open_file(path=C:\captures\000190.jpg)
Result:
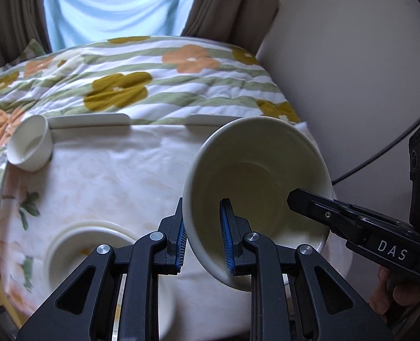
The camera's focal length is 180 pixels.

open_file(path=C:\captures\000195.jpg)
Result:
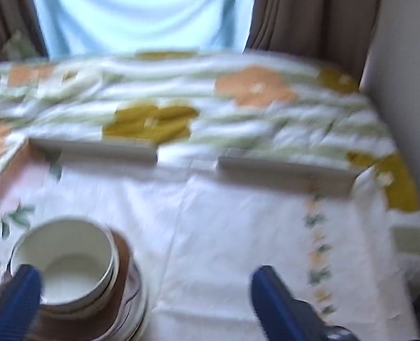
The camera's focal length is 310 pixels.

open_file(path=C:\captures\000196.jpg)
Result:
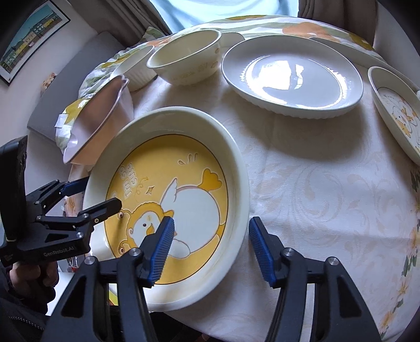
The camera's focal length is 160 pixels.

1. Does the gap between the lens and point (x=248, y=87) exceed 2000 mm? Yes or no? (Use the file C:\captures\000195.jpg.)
No
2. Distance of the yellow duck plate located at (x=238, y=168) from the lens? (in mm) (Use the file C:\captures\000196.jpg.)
Looks like 106 mm.
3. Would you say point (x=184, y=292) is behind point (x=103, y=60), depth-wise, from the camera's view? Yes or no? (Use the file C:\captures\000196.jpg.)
No
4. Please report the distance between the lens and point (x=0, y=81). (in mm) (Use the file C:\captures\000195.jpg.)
Close to 1066 mm.
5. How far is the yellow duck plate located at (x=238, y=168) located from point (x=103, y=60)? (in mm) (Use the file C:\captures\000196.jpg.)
Around 1500 mm, point to point.
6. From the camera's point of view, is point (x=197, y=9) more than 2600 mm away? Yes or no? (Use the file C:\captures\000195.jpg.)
No
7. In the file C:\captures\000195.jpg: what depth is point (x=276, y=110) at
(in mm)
It's about 964 mm away.
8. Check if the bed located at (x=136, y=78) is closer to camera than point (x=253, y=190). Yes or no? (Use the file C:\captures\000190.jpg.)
No
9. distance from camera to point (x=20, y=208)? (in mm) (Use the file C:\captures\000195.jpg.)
It's 453 mm away.
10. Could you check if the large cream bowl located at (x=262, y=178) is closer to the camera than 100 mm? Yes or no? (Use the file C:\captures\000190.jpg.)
No
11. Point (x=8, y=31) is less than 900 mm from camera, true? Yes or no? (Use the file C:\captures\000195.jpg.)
No
